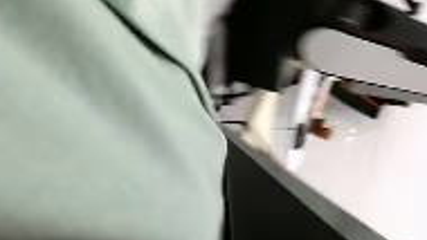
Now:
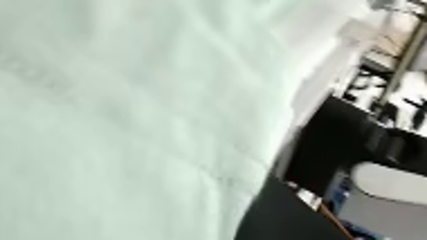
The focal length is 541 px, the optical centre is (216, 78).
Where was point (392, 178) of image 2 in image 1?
[347, 45]
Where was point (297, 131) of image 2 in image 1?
[220, 17]
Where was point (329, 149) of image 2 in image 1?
[263, 29]
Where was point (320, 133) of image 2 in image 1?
[247, 12]
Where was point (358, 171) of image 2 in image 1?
[304, 47]
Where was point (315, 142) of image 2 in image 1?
[245, 25]
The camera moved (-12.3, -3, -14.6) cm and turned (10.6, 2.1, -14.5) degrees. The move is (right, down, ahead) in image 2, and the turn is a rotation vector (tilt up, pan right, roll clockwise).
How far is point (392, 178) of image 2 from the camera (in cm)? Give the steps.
Match in image 1: (347, 45)
Lens distortion: small
Without the rotation = (347, 45) rotated by (-10.6, -2.1, 14.5) degrees = (319, 176)
Shift in x = 319 - 392 = -73 px
Pixels from centre = 319 - 216 = 103 px
Depth = (focal length · move right - pixels from centre · move ahead) / shift = (541 · (-12.3) - 103 · (-14.6)) / (-73) = (-6654.3 - (-1503.8)) / (-73) = -5150.5 / (-73) = 70.6 cm
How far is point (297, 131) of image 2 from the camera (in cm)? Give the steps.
Match in image 1: (220, 17)
Lens distortion: small
Without the rotation = (220, 17) rotated by (-10.6, -2.1, 14.5) degrees = (203, 117)
Shift in x = 203 - 297 = -94 px
Pixels from centre = 203 - 216 = -13 px
Depth = (focal length · move right - pixels from centre · move ahead) / shift = (541 · (-12.3) - (-13) · (-14.6)) / (-94) = (-6654.3 - 189.8) / (-94) = -6844.1 / (-94) = 72.8 cm
